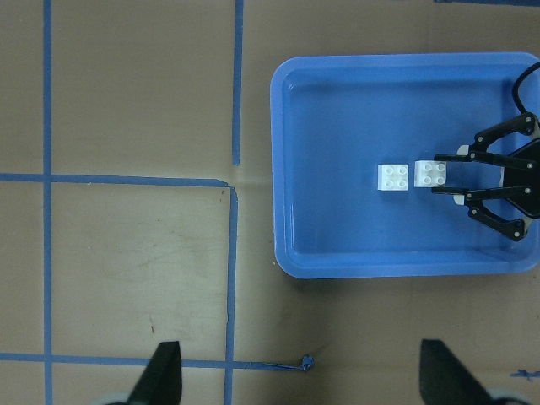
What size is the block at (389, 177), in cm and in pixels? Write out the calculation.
True span ≈ 3.5 cm
Opposite edges: (378, 177), (407, 177)
Span in pixels = 407 - 378 = 29 px
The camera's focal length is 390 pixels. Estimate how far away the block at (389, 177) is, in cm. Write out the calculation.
Distance from the camera = focal length · true span / span in pixels = 390 · 3.5 / 29 = 47.1 cm
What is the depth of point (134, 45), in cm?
48.8
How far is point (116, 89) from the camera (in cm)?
49.2
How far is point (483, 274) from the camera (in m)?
0.507
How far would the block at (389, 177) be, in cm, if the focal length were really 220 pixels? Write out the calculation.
Distance from the camera = focal length · true span / span in pixels = 220 · 3.5 / 29 = 26.6 cm
